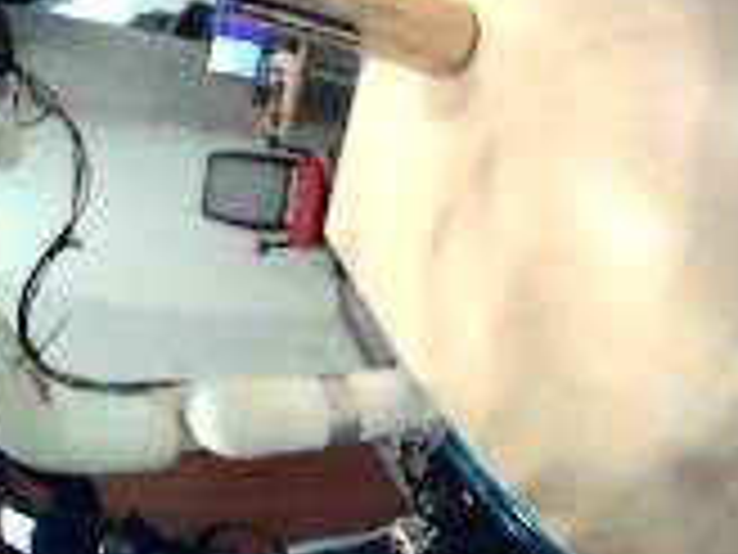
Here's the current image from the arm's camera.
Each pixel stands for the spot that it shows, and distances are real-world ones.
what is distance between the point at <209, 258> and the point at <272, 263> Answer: Roughly 42.3 centimetres
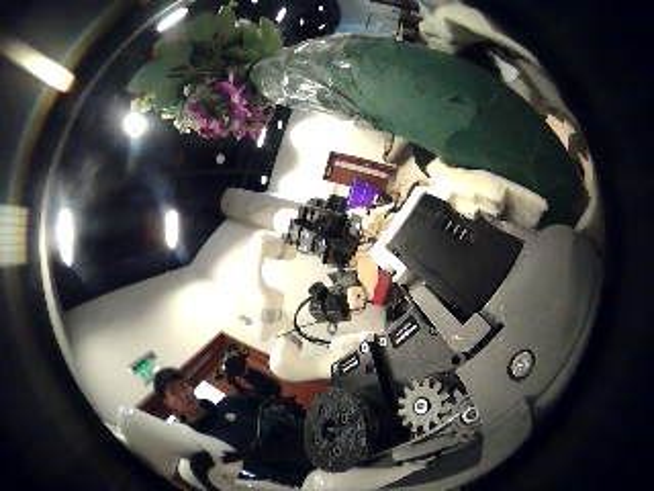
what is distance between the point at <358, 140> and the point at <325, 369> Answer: Roughly 466.6 centimetres
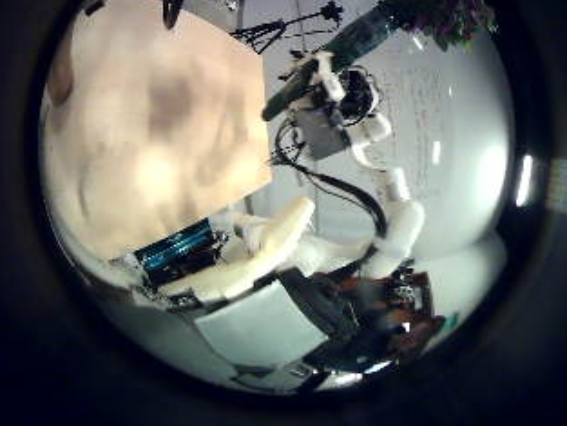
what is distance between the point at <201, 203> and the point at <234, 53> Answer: Roughly 66.4 centimetres
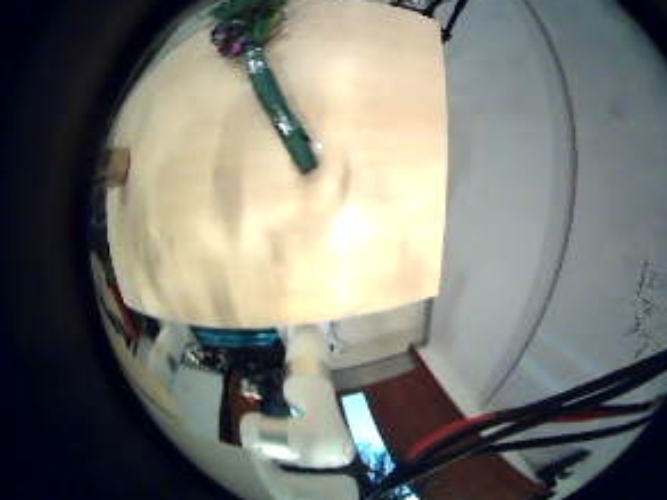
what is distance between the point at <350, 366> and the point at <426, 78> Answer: Roughly 197.0 centimetres
